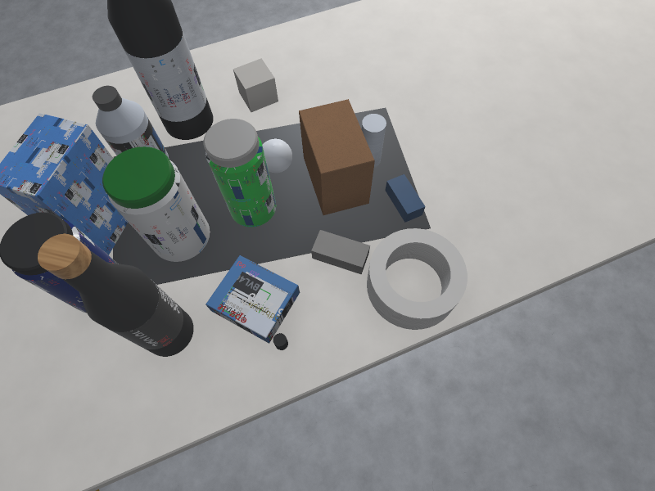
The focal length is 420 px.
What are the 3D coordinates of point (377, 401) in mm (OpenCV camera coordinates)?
(133, 412, 1118)

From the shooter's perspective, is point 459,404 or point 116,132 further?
point 459,404

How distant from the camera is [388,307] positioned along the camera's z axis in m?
0.481

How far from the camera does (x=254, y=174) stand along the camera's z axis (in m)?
0.481

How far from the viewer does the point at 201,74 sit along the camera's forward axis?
71.2 centimetres

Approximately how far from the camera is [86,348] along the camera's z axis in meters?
0.512

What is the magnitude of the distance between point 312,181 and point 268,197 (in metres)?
0.085

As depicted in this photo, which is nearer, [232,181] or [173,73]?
[232,181]

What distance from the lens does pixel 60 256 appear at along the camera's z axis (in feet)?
1.017

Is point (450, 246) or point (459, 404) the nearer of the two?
point (450, 246)

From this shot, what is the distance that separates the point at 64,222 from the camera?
1.418 feet

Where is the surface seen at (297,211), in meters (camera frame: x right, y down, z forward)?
(-0.042, -0.047, 0.591)

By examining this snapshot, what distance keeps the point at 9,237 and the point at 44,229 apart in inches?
1.34

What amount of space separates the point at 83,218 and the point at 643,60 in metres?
0.889

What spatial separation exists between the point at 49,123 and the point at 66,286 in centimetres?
18.5

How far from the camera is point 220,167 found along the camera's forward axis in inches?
18.24

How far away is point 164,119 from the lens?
61.7 cm
